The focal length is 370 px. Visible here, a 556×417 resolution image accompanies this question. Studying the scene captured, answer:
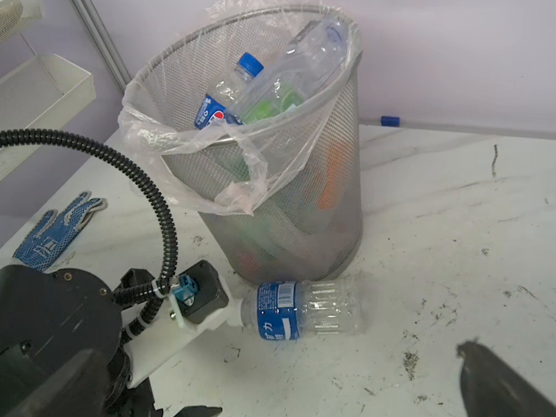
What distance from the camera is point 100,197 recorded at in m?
0.762

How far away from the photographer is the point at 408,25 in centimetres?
57.0

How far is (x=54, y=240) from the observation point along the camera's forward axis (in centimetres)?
70.6

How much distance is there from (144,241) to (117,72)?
0.505 metres

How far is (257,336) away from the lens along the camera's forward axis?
504 millimetres

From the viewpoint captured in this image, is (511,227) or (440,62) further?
(440,62)

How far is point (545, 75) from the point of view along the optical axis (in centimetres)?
54.7

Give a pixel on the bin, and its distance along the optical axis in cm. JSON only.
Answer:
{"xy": [298, 235], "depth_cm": 42.9}

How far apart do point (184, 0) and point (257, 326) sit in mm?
597

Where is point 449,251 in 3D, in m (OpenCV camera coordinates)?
(0.228, 0.050, 0.509)

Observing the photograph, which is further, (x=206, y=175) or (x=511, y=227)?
(x=511, y=227)

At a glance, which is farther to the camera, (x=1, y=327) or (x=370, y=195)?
(x=370, y=195)

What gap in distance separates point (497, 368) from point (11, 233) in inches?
36.62

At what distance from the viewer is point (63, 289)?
205mm

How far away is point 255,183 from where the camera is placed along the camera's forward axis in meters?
0.337

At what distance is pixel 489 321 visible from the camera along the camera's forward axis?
0.447 meters

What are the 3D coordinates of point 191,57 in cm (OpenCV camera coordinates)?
(-11.7, -19.1, 47.8)

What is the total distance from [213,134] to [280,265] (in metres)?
0.217
